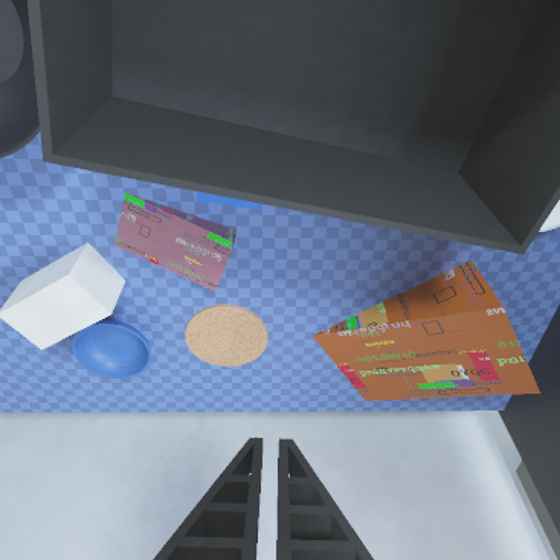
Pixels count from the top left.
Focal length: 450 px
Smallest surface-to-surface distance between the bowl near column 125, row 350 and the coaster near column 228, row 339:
4 cm
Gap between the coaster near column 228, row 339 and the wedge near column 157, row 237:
3 cm
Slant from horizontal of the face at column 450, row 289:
90°
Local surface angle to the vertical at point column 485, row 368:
68°
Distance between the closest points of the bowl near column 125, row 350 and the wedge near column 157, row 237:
8 cm
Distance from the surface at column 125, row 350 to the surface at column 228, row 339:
11 cm
